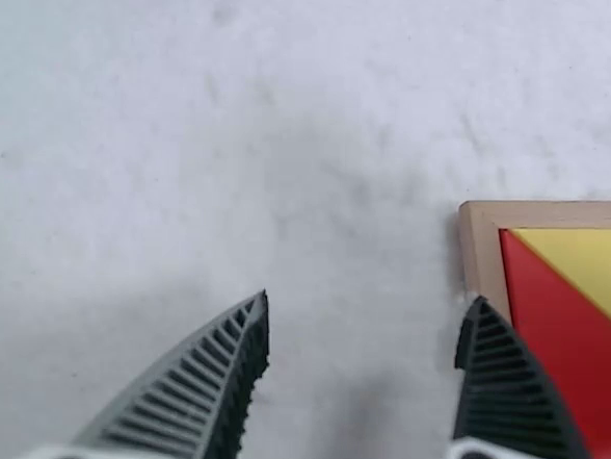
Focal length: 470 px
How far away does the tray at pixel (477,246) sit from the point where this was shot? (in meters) The tray at pixel (477,246) sits about 0.143 meters away.
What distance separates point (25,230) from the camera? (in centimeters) The camera is 13.4 centimeters from point (25,230).
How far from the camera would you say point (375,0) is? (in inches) The camera is 6.5 inches from point (375,0).
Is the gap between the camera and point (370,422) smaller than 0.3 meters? Yes
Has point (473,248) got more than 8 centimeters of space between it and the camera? Yes
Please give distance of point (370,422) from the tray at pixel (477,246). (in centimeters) Roughly 5.9 centimeters in a straight line.
